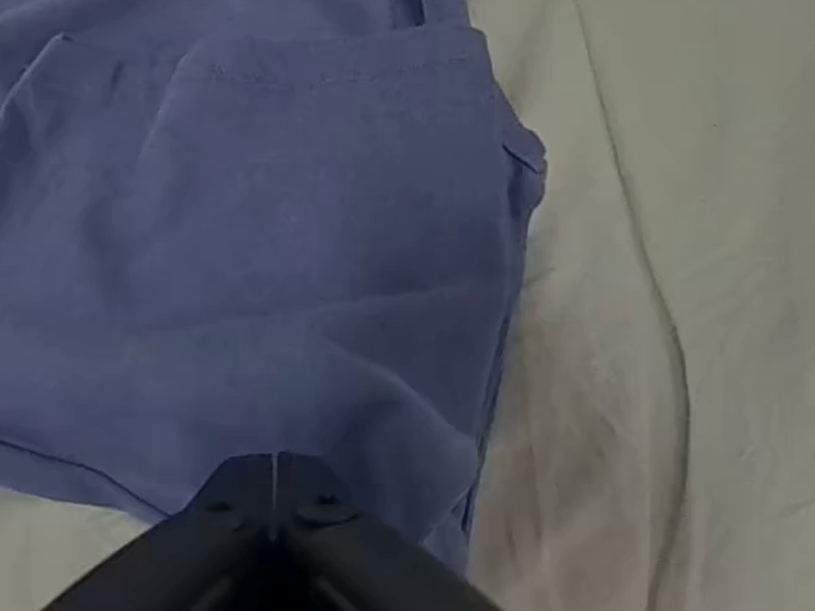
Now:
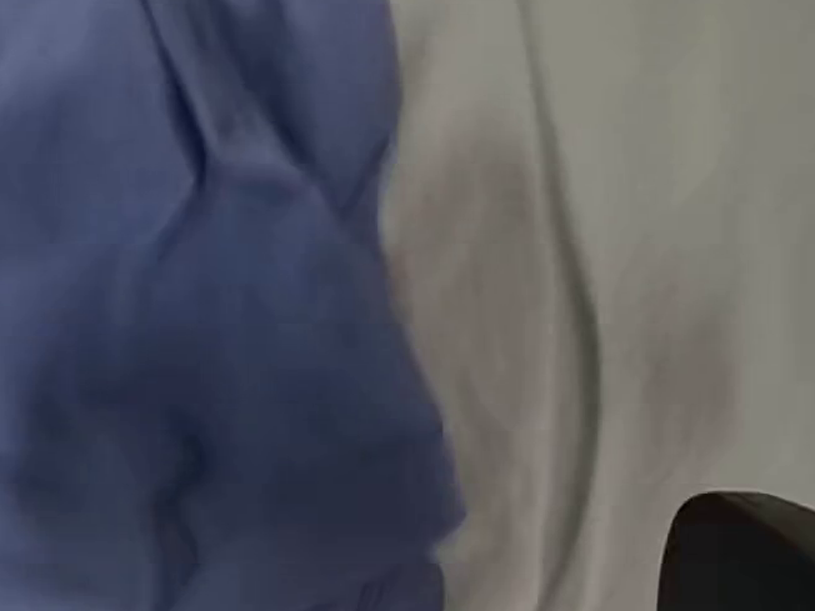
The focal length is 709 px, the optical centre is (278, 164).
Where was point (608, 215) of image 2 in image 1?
[682, 251]
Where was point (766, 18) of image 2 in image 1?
[801, 92]
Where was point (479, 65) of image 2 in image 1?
[567, 132]
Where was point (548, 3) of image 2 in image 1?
[620, 82]
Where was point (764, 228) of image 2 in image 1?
[811, 259]
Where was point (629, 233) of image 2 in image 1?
[701, 265]
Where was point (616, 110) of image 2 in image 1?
[683, 168]
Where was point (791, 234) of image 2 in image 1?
out of view
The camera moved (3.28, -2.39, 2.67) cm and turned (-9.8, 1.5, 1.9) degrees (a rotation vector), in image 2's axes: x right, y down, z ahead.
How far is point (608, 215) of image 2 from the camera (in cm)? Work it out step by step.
Same point in image 1: (682, 251)
Lens distortion: too large to triangulate
Depth by eye ~ 16.8 cm
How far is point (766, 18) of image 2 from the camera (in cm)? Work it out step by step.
Same point in image 1: (801, 92)
Lens distortion: too large to triangulate
Depth by eye ~ 18.6 cm
